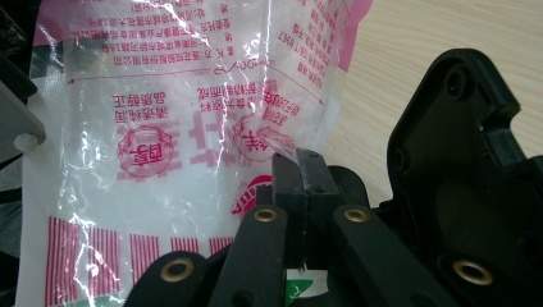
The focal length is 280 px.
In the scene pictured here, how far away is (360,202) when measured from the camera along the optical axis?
0.13 metres

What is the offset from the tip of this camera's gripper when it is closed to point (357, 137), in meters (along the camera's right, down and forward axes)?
(0.070, -0.021, 0.139)

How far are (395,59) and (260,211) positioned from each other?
10.53 inches

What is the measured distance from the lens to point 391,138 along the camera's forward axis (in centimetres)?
13.0

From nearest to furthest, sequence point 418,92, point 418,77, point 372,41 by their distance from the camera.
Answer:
point 418,92
point 418,77
point 372,41

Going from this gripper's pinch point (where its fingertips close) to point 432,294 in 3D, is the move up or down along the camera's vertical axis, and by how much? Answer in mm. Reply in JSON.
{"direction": "down", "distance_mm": 17}

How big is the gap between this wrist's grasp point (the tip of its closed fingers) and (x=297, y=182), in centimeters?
2.3

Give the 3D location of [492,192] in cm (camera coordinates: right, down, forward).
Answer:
(5.8, 1.0, 7.2)

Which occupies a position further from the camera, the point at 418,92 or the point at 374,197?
the point at 374,197

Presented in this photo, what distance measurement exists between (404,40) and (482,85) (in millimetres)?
255

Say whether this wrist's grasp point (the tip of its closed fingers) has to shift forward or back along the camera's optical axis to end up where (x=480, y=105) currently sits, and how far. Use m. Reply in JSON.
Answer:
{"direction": "back", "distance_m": 0.040}

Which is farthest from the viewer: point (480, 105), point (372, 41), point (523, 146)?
point (372, 41)

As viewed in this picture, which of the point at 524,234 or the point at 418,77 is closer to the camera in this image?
the point at 524,234

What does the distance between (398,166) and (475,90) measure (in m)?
0.06

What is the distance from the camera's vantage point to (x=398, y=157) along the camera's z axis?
12.8cm

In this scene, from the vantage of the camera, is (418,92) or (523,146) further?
(523,146)

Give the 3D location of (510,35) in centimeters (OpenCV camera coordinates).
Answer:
(22.5, -11.1, 26.1)

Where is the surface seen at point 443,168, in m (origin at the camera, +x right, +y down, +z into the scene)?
(0.059, 0.005, 0.094)

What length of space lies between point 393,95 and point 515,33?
0.13 meters

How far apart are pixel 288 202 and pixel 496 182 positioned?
2.12 inches

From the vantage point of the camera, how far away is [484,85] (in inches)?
2.77

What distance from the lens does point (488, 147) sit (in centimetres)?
7.0

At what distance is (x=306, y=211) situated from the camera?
8.2 cm

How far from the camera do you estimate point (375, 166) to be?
0.767 feet

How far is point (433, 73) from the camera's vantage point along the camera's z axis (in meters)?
0.09

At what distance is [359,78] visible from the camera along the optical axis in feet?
0.92
